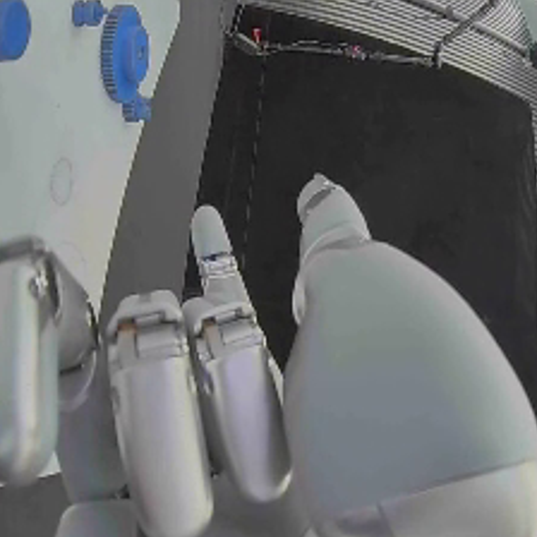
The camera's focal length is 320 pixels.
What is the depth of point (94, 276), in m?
0.223
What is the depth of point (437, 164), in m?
1.317
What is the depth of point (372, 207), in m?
1.201
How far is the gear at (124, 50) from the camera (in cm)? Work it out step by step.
True size ≈ 6.2 cm
Edge pixels: (124, 5), (124, 104)
Size in pixels = 104 − 5 = 99 px
Depth = focal length × true size ÷ size in pixels = 320 × 6.2 ÷ 99 = 20.0 cm
